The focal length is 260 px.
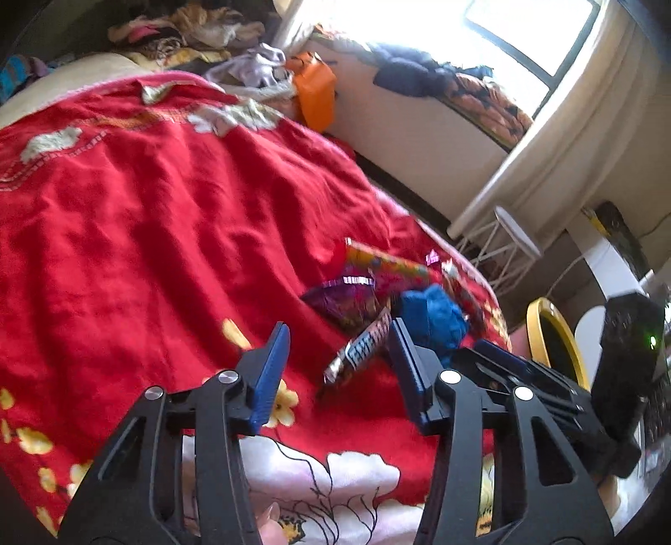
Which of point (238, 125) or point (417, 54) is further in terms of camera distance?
point (417, 54)

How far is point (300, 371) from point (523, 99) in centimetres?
164.1

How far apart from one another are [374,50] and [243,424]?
1.646 metres

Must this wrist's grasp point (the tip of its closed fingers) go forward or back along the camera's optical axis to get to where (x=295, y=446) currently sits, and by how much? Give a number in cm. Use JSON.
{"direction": "back", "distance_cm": 2.9}

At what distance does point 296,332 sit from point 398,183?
4.793 ft

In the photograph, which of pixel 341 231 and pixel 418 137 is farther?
pixel 418 137

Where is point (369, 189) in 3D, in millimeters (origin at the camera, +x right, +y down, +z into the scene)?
(36, -83, 267)

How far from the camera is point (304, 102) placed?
1.095m

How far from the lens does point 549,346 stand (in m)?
0.349

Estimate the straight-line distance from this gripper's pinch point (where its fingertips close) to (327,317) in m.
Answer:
0.029

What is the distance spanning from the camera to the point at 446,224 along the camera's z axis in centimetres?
140.5

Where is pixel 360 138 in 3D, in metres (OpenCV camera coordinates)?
(0.151, -0.766, 1.398)

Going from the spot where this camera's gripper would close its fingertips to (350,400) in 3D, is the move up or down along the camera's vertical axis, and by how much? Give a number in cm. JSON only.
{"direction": "down", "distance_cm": 4.3}

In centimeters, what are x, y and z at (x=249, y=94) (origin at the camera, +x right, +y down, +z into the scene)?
(-39.0, -78.4, 93.6)

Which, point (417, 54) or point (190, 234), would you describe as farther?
point (417, 54)

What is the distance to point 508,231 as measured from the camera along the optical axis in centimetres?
87.8

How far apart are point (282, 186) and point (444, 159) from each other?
1306mm

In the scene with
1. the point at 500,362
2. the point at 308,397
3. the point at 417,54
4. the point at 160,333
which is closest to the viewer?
the point at 160,333

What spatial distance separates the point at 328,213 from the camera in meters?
0.229

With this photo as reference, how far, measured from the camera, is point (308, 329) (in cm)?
14.9

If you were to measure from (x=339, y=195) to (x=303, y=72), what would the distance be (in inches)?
45.45

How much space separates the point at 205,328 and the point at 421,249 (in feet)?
0.710

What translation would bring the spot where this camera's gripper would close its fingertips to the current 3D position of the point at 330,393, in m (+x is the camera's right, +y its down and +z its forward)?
(-0.003, 0.037, 0.003)

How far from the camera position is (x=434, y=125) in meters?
1.151

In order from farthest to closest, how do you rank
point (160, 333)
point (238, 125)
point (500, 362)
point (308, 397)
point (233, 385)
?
point (238, 125) → point (500, 362) → point (308, 397) → point (160, 333) → point (233, 385)

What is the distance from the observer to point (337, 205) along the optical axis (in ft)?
0.784

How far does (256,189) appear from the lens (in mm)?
208
